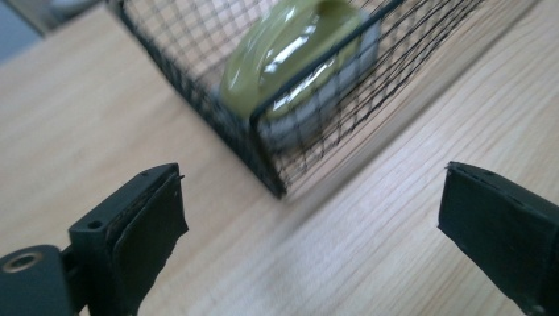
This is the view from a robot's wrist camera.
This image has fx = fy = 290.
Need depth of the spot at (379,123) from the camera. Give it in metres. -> It's roughly 0.189 metres from the lens.
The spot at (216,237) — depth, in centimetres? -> 17.4 centimetres from the camera.
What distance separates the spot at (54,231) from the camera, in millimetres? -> I'd say 199 millimetres.
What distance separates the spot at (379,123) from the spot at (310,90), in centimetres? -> They're about 5.2 centimetres apart.
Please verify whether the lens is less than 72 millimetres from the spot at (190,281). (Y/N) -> N
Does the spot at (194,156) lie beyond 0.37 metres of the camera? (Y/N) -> N
